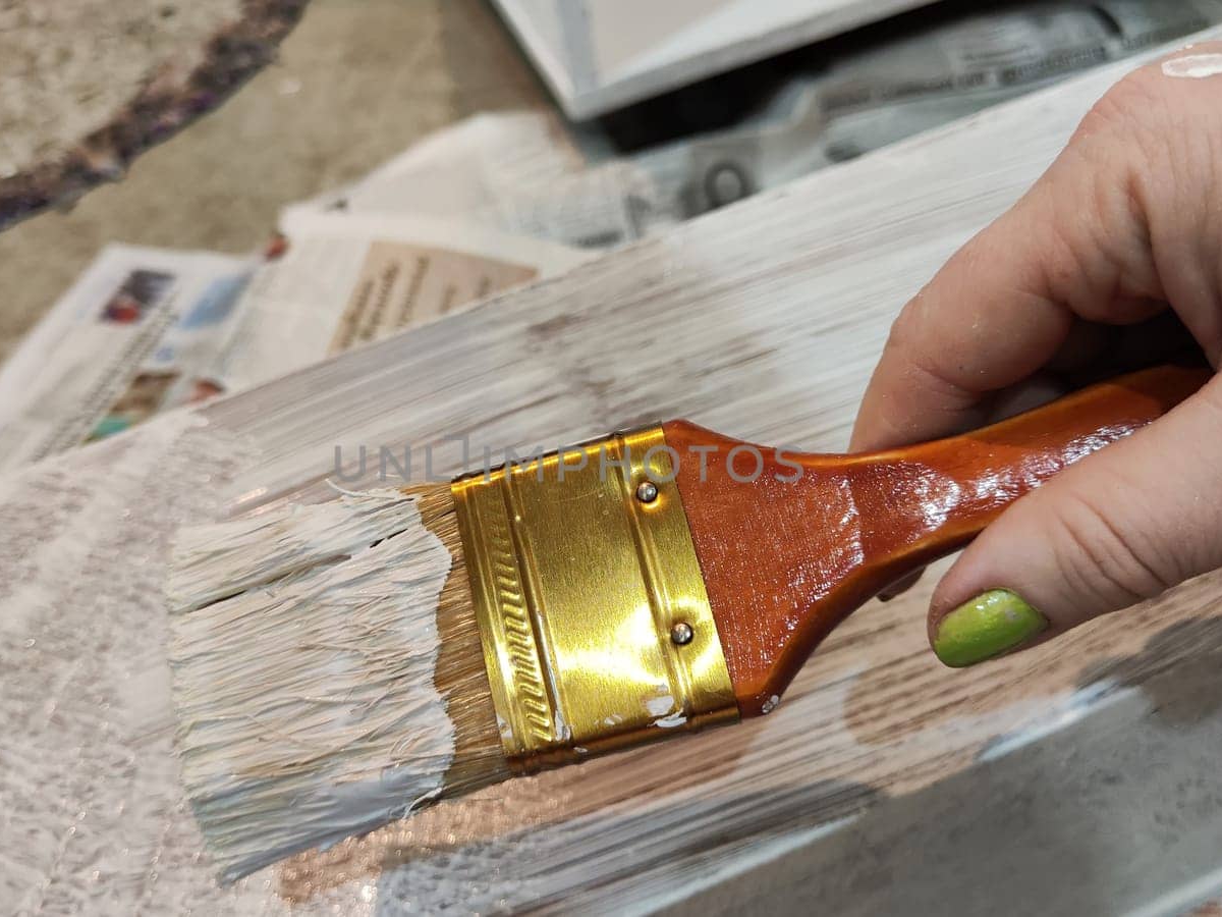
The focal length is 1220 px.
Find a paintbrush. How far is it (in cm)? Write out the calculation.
Pixel: (559, 604)
Edge pixels: (184, 726), (1203, 376)
Span in pixels = sqrt((1203 - 184)**2 + (726 - 376)**2) = 1077 px
True span ~ 17.8 cm
Distance = focal length * true span / span in pixels = 1220 * 17.8 / 1077 = 20.2 cm
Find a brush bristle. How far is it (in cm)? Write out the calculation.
Pixel: (326, 672)
Edge pixels: (264, 865), (385, 490)
Span in pixels = sqrt((385 - 264)**2 + (865 - 490)**2) = 394 px
True span ~ 6.5 cm
Distance = focal length * true span / span in pixels = 1220 * 6.5 / 394 = 20.1 cm
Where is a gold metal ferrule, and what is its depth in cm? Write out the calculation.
Pixel: (592, 602)
Edge pixels: (562, 452), (618, 746)
Span in pixels = sqrt((618 - 562)**2 + (746 - 452)**2) = 299 px
True span ~ 4.8 cm
Distance = focal length * true span / span in pixels = 1220 * 4.8 / 299 = 19.6 cm
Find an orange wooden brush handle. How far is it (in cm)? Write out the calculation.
Pixel: (869, 515)
Edge pixels: (708, 583), (1206, 372)
Span in pixels = sqrt((1206 - 708)**2 + (583 - 372)**2) = 541 px
True span ~ 9.1 cm
Distance = focal length * true span / span in pixels = 1220 * 9.1 / 541 = 20.5 cm
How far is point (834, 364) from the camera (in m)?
0.273
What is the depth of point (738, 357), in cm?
27.6
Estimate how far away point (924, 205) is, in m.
0.290
